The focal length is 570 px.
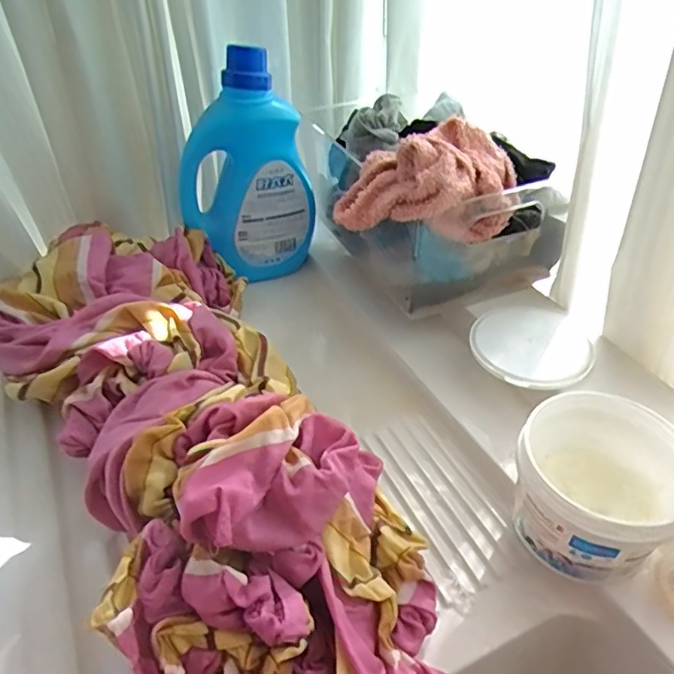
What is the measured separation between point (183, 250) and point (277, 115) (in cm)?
20.4

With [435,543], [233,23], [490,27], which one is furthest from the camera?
[490,27]

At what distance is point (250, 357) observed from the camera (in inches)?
21.86

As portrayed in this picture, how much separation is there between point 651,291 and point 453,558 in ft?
0.993

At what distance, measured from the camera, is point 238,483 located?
362mm

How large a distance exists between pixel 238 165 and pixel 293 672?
56.2cm

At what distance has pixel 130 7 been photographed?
67.1cm

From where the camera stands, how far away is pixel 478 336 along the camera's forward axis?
601 millimetres

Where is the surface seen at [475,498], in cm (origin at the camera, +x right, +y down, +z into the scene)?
(12.7, 14.8, 52.4)

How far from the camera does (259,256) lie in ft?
2.518

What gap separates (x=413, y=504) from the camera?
20.30 inches

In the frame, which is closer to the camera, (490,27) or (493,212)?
(493,212)

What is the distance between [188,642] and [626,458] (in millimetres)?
366

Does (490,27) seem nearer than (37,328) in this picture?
No

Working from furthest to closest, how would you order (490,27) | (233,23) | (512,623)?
(490,27) → (233,23) → (512,623)

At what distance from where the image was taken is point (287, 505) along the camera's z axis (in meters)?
0.369

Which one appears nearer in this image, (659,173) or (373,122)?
(659,173)

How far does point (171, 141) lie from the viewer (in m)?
0.776

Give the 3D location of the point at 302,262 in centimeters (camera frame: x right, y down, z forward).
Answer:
(-5.0, -10.6, 81.7)

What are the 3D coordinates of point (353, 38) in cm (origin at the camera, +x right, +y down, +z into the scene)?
(2.3, -42.5, 81.6)

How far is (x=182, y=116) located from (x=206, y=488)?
581mm

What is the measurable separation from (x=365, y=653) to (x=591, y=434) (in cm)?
25.8

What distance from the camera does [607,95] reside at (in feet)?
1.682
